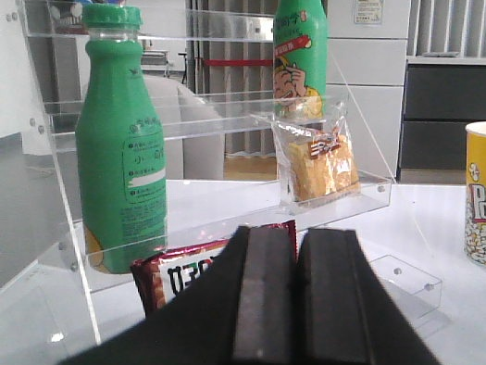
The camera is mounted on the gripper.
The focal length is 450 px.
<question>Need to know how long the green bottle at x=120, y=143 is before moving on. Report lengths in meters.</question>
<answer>around 0.194 m</answer>
